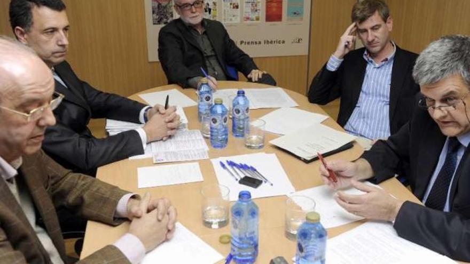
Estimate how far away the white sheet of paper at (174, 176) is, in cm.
177.4
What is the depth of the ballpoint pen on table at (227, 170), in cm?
182.2
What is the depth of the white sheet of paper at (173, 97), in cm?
273.4
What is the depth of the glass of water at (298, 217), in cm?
141.1
